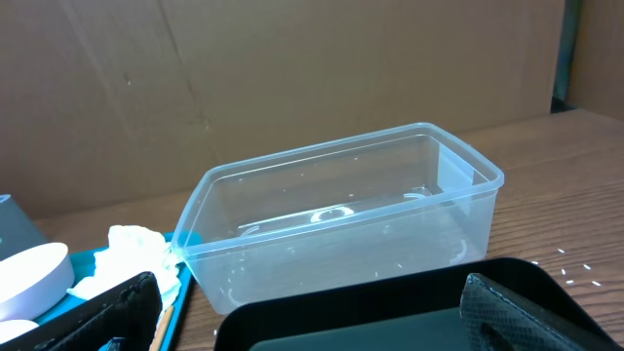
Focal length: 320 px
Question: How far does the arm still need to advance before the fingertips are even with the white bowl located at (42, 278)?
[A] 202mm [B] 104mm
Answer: [A] 202mm

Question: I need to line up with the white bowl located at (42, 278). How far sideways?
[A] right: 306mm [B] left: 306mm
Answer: [B] left: 306mm

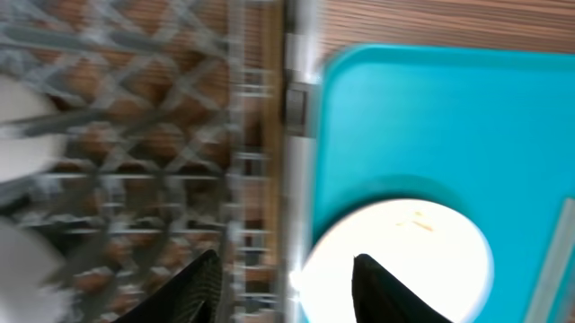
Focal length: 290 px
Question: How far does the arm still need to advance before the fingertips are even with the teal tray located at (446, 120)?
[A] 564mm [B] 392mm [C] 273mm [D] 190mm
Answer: [D] 190mm

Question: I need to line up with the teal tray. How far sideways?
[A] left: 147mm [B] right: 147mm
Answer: [B] right: 147mm

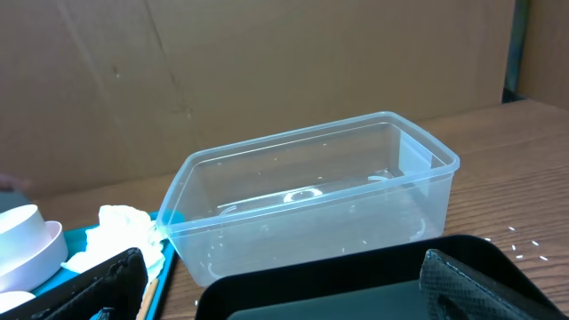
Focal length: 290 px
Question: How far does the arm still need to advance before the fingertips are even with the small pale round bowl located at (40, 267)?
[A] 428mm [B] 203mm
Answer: [B] 203mm

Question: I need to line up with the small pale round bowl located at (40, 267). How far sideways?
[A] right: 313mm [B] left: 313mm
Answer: [B] left: 313mm

